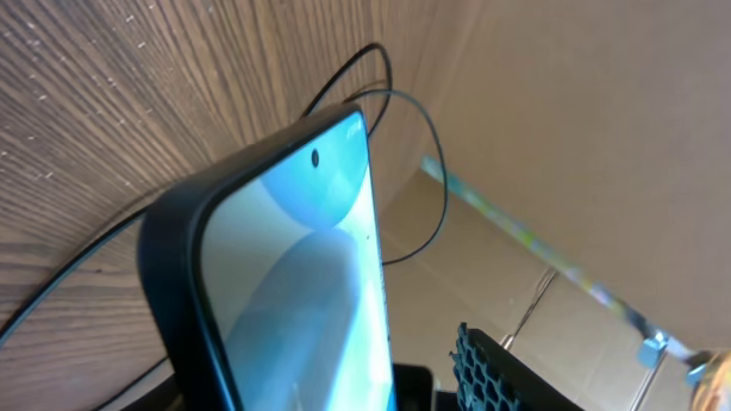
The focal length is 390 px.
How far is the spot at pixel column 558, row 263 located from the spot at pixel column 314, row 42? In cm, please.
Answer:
94.8 cm
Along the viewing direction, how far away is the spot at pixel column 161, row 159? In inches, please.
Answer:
8.6 in
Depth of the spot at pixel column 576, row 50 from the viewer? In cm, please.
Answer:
52.8 cm
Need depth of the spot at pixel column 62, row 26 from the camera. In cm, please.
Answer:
13.5 cm
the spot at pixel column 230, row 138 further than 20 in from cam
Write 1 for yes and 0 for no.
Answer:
0
